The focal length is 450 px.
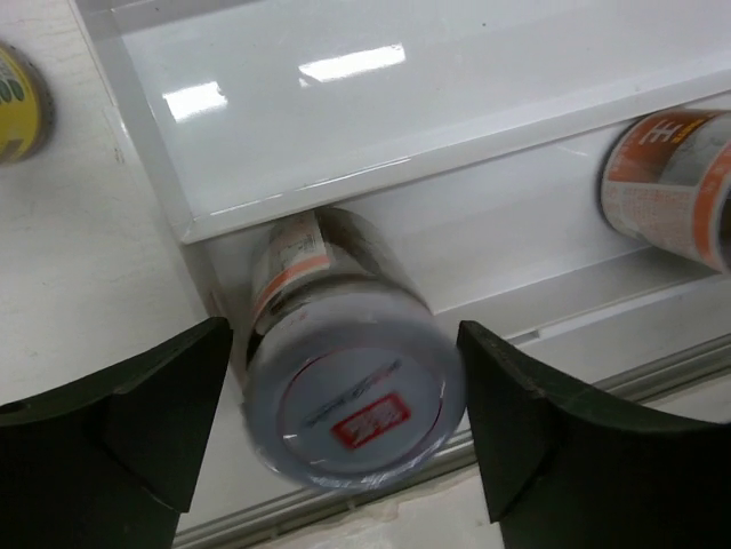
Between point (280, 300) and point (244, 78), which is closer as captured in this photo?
point (280, 300)

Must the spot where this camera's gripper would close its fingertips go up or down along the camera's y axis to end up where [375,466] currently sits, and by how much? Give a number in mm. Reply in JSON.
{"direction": "down", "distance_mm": 36}

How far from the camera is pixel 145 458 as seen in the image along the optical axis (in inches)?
3.67

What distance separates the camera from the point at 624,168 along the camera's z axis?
0.651 feet

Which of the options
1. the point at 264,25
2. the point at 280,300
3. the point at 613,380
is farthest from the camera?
the point at 613,380

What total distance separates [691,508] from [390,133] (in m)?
0.17

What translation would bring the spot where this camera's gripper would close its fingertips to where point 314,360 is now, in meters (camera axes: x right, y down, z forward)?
(-0.005, 0.003, -0.040)

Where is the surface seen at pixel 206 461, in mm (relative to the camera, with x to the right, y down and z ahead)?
(-81, 98, 241)

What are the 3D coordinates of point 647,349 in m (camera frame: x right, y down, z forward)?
(0.184, 0.045, 0.281)

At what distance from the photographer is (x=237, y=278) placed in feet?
0.66

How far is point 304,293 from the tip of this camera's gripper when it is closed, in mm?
33

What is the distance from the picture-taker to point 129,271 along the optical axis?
0.634 feet

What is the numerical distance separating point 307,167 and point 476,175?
77 mm

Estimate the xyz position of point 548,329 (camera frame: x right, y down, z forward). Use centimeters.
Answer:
(8.6, 2.3, 19.9)

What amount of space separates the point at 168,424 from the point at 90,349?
0.413 ft

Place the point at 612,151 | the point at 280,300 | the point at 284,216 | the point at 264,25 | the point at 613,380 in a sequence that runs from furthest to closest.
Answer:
the point at 613,380, the point at 612,151, the point at 284,216, the point at 264,25, the point at 280,300

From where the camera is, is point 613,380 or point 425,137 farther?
point 613,380

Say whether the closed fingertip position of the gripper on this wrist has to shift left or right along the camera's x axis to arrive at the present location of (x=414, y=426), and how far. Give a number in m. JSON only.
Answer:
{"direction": "right", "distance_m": 0.021}

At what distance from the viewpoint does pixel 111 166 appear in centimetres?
17.6

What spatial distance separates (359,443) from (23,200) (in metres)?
0.16

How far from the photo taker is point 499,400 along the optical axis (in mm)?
107

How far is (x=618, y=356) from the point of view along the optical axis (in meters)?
0.28

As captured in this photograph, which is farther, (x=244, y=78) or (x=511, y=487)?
(x=244, y=78)

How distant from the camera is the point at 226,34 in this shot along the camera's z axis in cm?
16.3

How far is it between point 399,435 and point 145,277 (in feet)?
0.44

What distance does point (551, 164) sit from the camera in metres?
0.21

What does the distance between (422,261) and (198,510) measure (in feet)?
0.62
